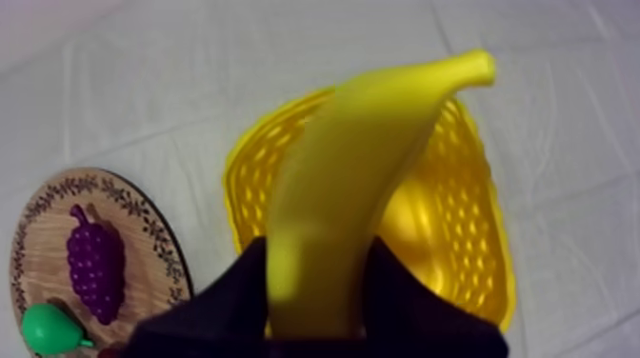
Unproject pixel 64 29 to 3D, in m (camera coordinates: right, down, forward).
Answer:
(-0.381, -0.216, 0.398)

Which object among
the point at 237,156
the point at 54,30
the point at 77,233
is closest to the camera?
the point at 237,156

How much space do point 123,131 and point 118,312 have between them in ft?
0.684

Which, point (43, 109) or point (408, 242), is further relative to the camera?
point (43, 109)

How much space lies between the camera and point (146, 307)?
0.345m

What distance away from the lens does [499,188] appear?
341mm

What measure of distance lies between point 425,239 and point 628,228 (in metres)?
0.252

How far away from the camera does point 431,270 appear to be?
332 mm

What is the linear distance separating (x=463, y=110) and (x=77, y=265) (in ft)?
1.256

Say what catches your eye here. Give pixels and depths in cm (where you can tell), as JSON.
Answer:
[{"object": "yellow basket", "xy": [238, 181], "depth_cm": 26.5}, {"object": "banana", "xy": [367, 152]}]

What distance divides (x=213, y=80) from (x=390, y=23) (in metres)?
0.204

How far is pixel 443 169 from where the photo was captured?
29.7 centimetres

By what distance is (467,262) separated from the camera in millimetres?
289

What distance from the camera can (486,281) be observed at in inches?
10.26

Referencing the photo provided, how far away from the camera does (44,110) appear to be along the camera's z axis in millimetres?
399

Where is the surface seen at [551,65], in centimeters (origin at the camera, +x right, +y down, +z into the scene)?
(25.5, -13.3, 35.7)

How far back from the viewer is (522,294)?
0.322 metres

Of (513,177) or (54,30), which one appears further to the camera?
(54,30)
